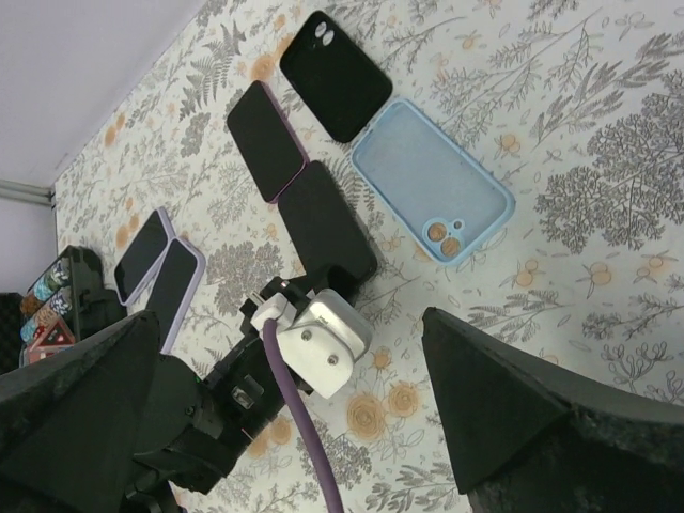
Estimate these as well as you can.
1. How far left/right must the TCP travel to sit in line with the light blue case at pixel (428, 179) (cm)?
right by 11.6 centimeters
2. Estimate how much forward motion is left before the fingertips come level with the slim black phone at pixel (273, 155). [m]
0.340 meters
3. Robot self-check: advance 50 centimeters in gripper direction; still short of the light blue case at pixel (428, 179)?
no
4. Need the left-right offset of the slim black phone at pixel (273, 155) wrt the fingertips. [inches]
left by 0.8 inches
